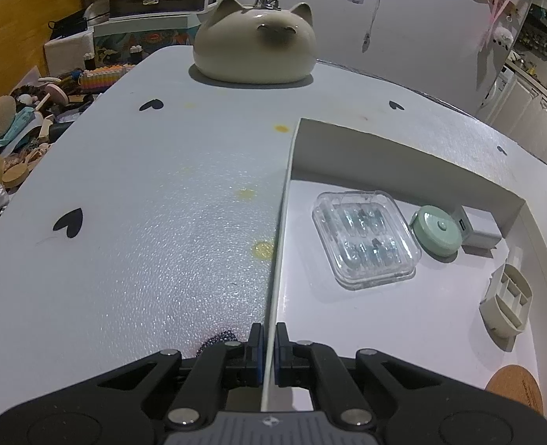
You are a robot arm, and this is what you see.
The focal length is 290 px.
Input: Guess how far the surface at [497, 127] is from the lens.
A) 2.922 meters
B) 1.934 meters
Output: B
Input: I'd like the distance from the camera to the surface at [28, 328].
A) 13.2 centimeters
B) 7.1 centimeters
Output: A
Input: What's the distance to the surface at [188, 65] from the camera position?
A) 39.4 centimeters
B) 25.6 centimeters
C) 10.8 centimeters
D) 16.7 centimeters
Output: A
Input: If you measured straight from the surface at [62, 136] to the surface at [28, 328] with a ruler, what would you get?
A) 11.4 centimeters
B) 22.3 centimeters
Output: B
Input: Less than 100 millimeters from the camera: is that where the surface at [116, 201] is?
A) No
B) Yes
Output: A
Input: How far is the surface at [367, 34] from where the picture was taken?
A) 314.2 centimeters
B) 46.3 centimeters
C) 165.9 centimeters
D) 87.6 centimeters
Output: D
